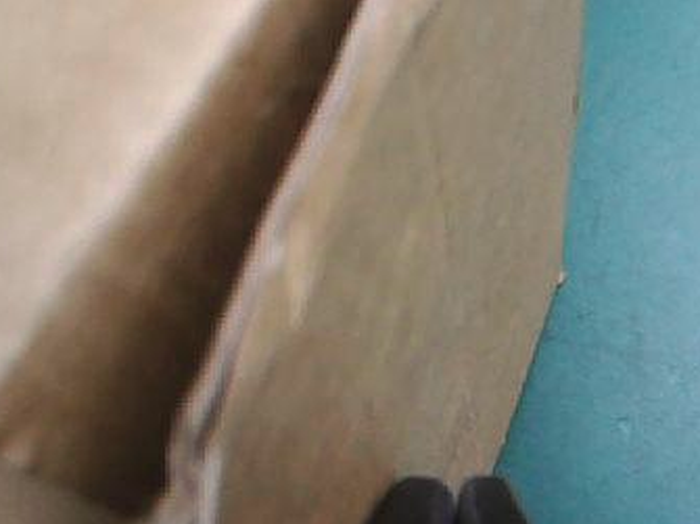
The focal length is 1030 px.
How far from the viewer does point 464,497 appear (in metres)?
0.11

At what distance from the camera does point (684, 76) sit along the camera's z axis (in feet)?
0.83

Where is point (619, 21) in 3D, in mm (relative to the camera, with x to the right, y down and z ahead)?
(69, -61, 260)

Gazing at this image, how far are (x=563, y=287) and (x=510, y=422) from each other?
3.7 centimetres

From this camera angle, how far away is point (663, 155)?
25.0 centimetres

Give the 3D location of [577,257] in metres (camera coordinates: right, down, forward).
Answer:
(0.056, -0.001, 0.249)

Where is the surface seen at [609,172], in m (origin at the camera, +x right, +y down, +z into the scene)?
(0.064, -0.022, 0.252)

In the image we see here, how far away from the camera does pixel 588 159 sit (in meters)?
0.25

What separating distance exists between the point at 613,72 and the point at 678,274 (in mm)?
55

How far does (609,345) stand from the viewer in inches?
9.52

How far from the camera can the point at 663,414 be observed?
0.23 metres

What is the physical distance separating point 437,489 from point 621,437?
0.14 meters

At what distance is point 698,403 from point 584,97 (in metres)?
0.08

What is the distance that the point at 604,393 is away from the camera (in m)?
0.24

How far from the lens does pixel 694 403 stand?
9.22 inches

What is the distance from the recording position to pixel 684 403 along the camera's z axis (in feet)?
0.77
